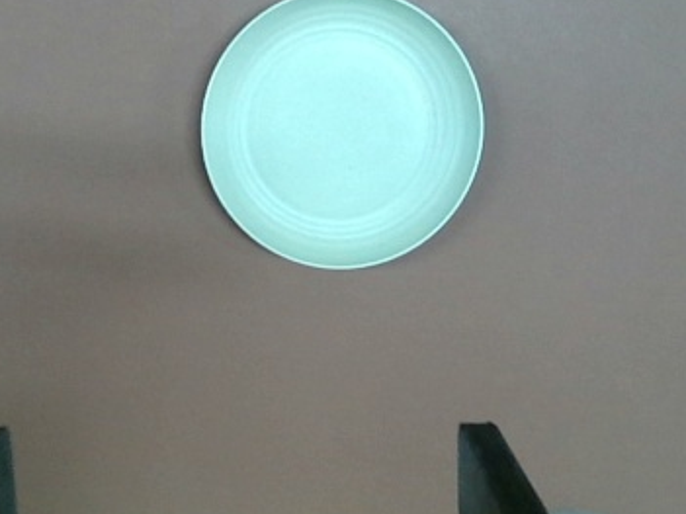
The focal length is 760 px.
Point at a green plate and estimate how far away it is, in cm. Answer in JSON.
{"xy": [344, 122], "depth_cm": 61.7}
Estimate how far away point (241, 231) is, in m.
0.632
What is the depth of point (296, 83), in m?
0.612
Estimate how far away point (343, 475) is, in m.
0.665
